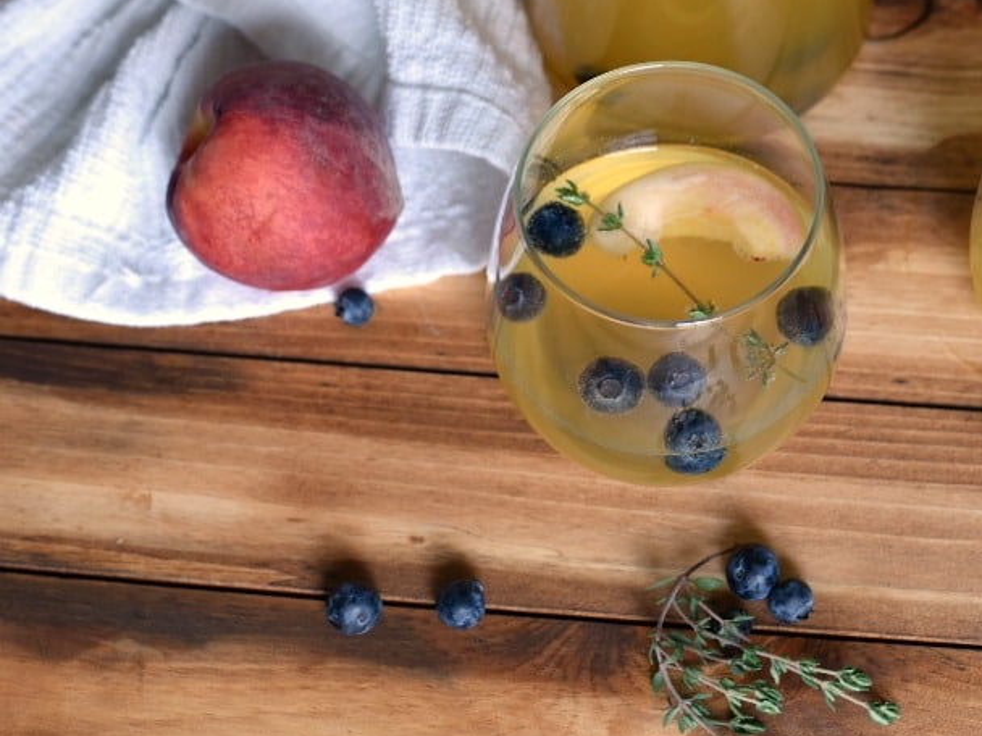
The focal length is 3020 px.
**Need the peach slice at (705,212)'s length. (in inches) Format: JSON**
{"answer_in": 2.2}

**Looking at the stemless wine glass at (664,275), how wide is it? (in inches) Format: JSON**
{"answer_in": 3.6}

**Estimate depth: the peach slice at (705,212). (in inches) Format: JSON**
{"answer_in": 32.2}

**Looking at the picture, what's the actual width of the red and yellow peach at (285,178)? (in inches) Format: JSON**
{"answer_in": 2.6}

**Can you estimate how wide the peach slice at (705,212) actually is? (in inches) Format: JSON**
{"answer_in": 0.8}

